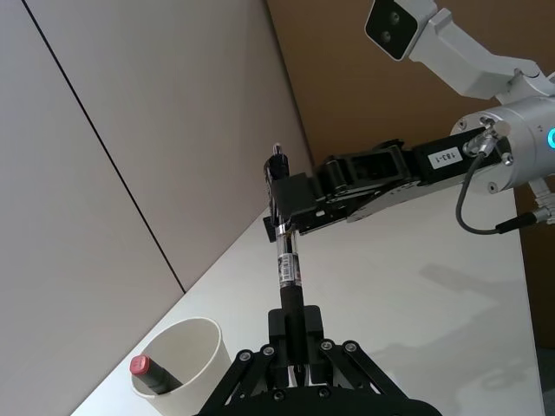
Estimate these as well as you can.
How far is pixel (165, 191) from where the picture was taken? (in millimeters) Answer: 579 mm.
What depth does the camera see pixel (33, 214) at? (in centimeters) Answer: 41.1 cm.
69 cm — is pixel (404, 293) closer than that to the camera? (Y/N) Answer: Y.
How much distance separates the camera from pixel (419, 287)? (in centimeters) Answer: 46.6 cm.
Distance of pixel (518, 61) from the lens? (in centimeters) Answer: 24.5 cm.
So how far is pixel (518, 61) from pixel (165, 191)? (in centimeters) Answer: 50.2 cm.
